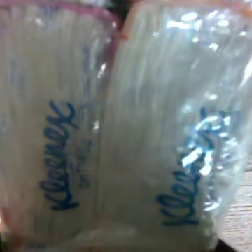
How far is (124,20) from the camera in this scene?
0.069 metres

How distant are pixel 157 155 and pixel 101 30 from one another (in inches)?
1.64

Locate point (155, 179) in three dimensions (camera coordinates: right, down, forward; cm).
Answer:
(0.9, 1.7, 7.2)

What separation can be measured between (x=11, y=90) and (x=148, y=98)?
0.137 feet

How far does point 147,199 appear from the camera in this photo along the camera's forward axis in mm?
70

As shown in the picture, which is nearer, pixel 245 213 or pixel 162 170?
pixel 162 170

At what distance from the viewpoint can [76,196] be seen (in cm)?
6.8

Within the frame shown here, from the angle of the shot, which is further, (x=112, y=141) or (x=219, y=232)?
(x=219, y=232)

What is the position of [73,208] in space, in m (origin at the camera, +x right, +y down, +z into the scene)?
(-0.016, 0.025, 0.067)

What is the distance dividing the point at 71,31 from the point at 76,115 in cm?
2.4

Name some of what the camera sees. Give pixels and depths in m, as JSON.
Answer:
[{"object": "tissue pack", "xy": [117, 126], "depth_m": 0.071}]

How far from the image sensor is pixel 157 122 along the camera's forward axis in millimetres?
73

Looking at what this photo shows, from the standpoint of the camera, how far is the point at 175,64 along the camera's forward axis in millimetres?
73

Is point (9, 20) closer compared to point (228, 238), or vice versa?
point (9, 20)

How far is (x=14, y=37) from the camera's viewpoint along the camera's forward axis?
6.3 cm

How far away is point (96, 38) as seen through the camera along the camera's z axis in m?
0.066

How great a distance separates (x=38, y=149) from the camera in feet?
0.221
